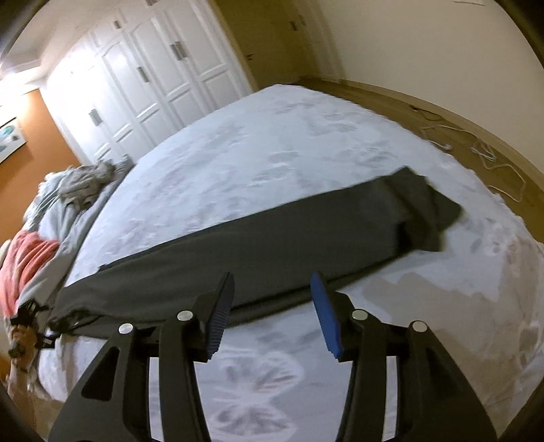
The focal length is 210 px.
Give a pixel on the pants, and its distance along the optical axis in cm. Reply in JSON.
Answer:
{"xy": [272, 245], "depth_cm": 25.0}

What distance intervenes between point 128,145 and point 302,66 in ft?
10.62

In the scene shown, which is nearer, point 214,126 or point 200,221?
point 200,221

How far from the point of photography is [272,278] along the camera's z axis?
0.22 meters

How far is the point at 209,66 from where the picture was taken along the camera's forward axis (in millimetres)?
1576

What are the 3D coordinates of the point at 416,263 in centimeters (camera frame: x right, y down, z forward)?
(14.5, 4.1, 17.1)

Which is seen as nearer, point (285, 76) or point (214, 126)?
point (214, 126)

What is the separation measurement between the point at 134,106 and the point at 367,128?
7.729 feet

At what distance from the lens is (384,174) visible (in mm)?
273

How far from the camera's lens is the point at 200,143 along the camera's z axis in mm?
800

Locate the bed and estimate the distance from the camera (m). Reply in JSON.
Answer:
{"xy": [272, 143], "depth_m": 0.489}

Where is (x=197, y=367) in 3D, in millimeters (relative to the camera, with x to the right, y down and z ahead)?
(-82, 160, 179)

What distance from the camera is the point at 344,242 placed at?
217 mm

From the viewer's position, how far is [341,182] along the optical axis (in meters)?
0.30

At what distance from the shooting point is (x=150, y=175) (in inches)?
32.41

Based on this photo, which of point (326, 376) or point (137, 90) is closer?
point (326, 376)

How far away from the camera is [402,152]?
11.46 inches

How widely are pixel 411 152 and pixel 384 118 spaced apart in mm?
168

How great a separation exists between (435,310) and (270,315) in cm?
16.3
